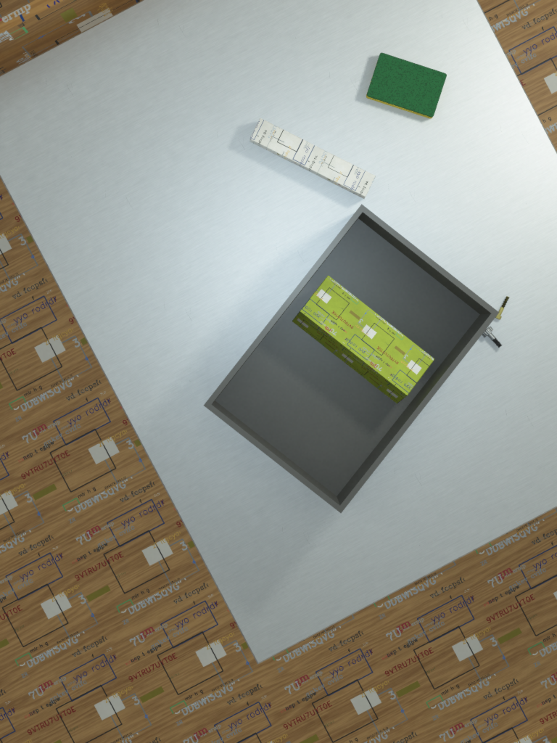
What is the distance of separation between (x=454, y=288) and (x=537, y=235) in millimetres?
193

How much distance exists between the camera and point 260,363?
3102mm

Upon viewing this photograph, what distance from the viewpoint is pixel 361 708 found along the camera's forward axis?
3793 mm

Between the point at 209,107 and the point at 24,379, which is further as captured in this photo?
the point at 24,379

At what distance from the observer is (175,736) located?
3.794 m

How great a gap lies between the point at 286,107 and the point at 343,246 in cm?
23.5

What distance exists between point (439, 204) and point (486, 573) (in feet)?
3.138

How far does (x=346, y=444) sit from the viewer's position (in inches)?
122.23

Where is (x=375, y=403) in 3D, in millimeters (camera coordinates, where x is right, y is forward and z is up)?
(152, 3103, -50)

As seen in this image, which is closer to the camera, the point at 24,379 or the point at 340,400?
the point at 340,400

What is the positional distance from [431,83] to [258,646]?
36.28 inches

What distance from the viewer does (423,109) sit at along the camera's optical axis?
3068 millimetres

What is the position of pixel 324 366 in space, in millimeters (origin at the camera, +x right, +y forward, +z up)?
(72, 3102, 7)

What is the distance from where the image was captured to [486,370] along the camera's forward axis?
3105 mm

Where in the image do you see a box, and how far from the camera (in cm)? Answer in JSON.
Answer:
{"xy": [363, 339], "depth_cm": 302.2}

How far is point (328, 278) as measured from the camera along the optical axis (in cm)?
303.2

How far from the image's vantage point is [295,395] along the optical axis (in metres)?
3.103
